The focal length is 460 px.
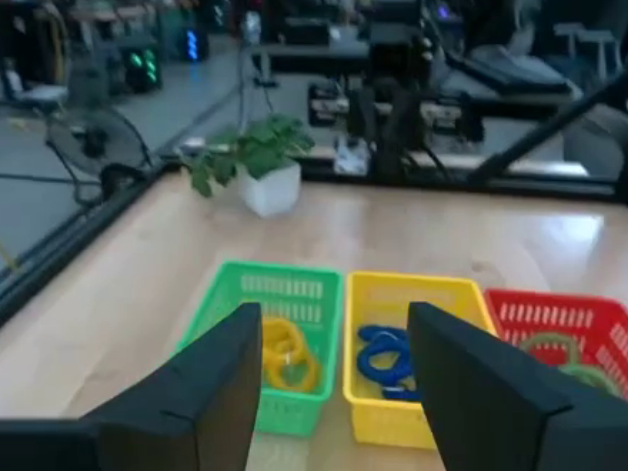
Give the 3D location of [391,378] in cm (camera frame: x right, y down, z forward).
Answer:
(6.0, 11.2, 36.3)

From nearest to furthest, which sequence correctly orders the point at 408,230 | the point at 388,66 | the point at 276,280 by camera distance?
the point at 276,280, the point at 388,66, the point at 408,230

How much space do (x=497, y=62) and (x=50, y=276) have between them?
1153 mm

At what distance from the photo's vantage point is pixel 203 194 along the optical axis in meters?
0.65

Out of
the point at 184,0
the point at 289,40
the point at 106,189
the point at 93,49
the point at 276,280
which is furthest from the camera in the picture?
the point at 184,0

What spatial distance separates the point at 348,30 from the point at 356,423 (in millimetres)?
990

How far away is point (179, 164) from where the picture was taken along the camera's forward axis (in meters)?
0.77

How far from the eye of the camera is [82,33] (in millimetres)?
3553

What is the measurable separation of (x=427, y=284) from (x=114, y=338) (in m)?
0.29

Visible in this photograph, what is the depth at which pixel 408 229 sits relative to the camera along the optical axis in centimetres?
62.1

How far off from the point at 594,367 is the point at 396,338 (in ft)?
0.53

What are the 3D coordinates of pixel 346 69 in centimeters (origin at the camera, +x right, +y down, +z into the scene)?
(7.5, -39.5, 110.3)

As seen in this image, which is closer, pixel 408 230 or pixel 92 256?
pixel 92 256

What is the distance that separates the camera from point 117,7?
11.855 ft

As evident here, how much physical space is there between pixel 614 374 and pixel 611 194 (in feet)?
1.41

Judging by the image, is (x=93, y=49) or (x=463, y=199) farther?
(x=93, y=49)

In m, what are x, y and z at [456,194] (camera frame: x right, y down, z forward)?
(0.218, -0.063, 0.725)

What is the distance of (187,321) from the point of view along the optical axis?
1.449ft

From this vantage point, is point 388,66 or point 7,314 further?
point 388,66

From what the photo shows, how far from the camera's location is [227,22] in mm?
4283

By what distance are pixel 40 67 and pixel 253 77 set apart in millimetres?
3296

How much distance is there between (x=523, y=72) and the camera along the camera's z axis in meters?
1.10

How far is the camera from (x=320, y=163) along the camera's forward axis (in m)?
0.77
